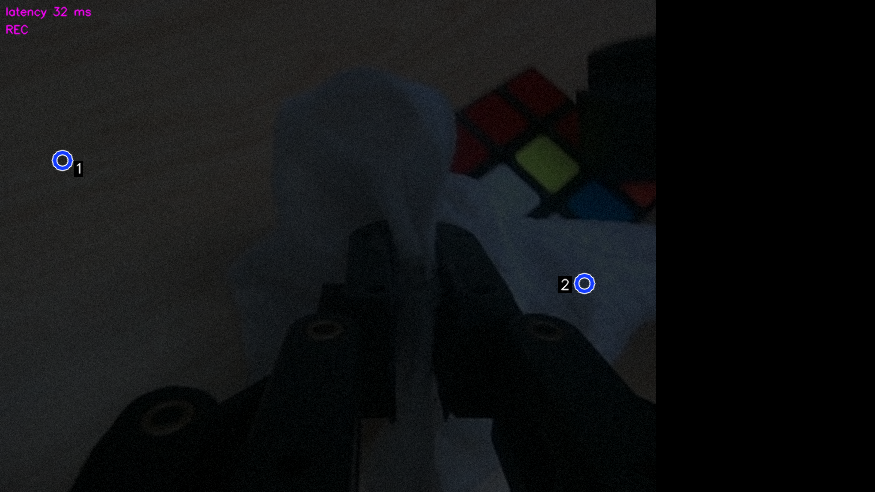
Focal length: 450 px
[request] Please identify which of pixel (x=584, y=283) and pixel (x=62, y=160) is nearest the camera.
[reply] Pixel (x=584, y=283)
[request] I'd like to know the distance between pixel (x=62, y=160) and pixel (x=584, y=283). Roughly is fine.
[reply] 174 millimeters
